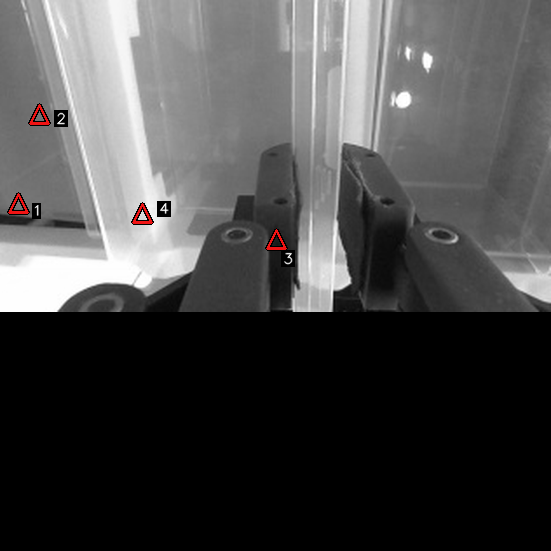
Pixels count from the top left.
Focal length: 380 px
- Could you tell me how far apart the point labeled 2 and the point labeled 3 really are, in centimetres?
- My estimate is 13.9 cm.
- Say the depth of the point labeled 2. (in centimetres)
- About 16.6 cm.
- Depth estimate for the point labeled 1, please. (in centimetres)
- I'd estimate 18.9 cm.
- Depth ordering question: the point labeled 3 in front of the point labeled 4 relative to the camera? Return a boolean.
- True
